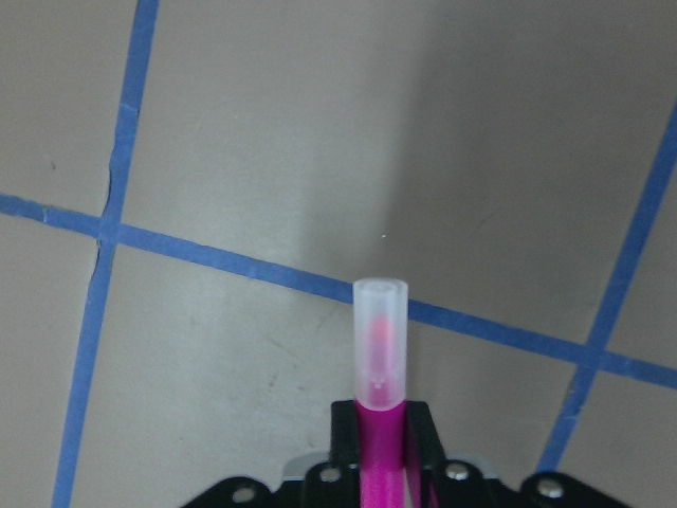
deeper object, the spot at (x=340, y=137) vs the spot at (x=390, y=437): spot at (x=340, y=137)
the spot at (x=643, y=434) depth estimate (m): 0.248
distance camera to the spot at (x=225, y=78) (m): 0.228
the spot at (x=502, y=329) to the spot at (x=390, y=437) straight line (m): 0.114
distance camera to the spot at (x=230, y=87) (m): 0.229
